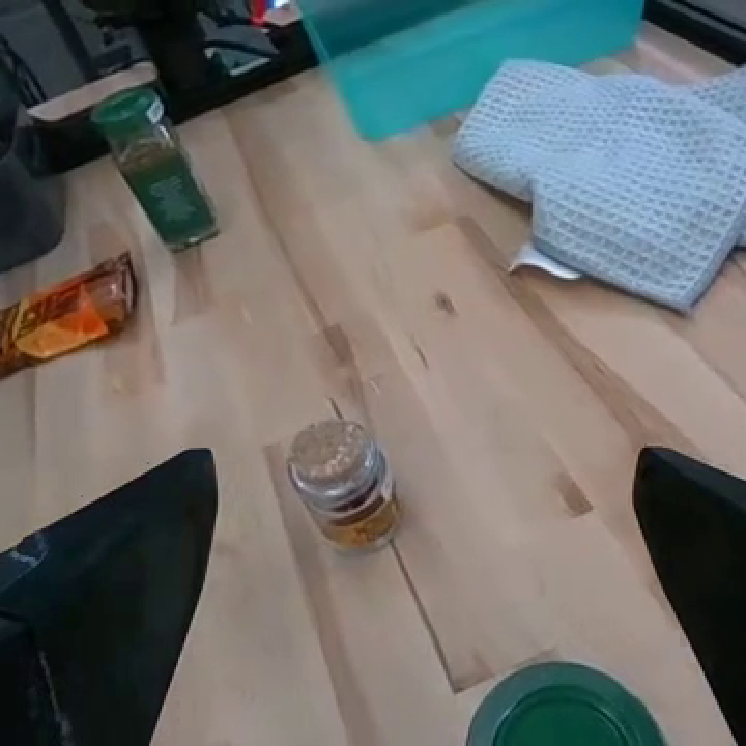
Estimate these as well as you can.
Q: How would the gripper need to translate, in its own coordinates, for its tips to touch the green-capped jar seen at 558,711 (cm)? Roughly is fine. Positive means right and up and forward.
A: +3, -7, +2
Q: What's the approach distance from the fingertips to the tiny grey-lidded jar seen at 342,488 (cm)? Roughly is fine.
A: 14
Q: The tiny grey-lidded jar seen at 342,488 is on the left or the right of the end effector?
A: left
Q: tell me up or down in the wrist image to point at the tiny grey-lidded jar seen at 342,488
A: down
